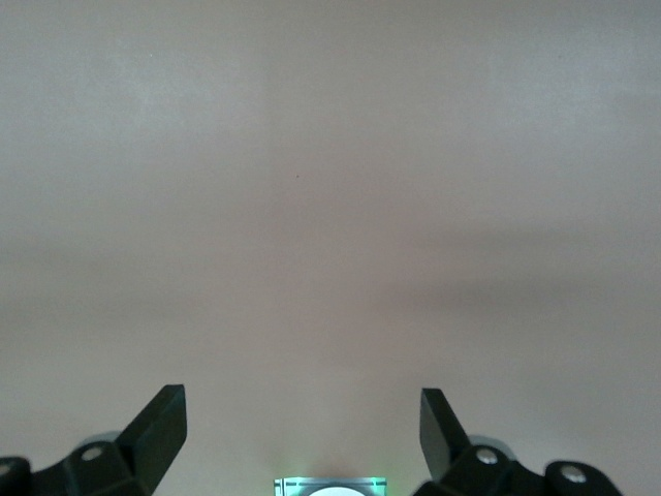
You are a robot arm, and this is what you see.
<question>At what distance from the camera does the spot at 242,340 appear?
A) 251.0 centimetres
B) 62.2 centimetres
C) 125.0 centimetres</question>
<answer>B)</answer>
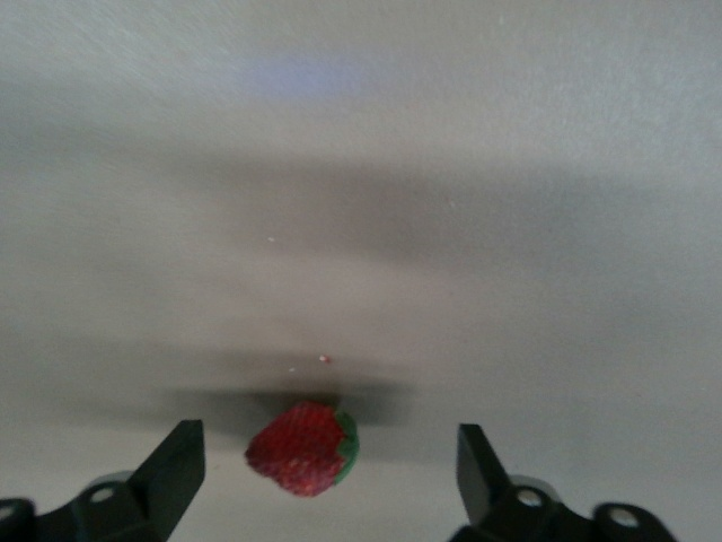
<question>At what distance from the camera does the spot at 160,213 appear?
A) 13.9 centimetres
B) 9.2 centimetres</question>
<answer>A)</answer>
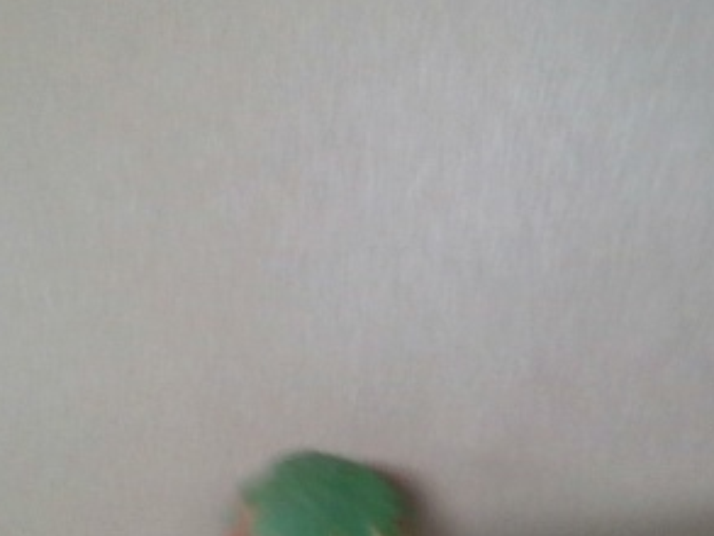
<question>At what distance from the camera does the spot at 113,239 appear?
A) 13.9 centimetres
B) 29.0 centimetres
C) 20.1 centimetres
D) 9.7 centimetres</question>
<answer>C)</answer>
